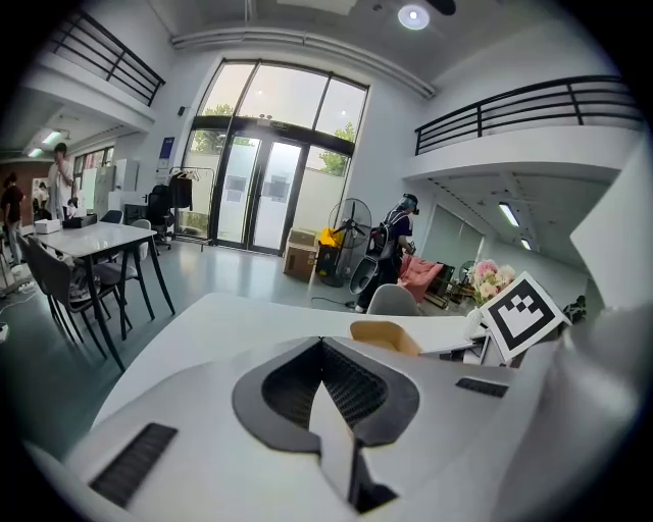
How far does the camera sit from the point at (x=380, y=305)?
0.69 metres
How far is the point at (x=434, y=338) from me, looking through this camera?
0.41 metres
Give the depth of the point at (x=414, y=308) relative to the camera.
0.73 metres
